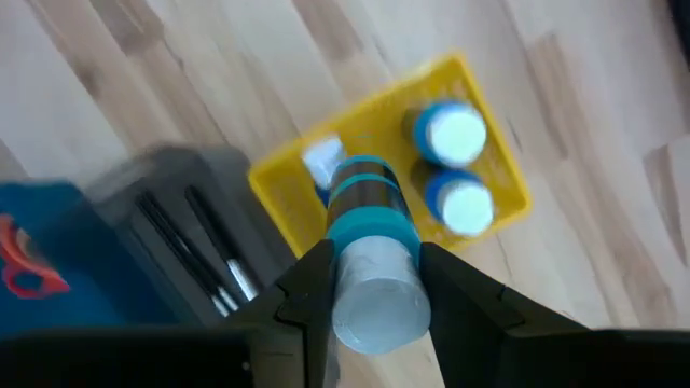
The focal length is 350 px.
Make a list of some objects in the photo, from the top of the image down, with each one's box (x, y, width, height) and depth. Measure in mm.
1. yellow tray: [249, 55, 283, 203]; 262 mm
2. blue bottle with white cap: [412, 100, 75, 68]; 173 mm
3. blue bottle with white cap: [302, 136, 45, 70]; 214 mm
4. blue bottle with white cap: [411, 160, 83, 77]; 180 mm
5. blue bin: [0, 182, 180, 156]; 266 mm
6. black pen: [185, 186, 73, 115]; 292 mm

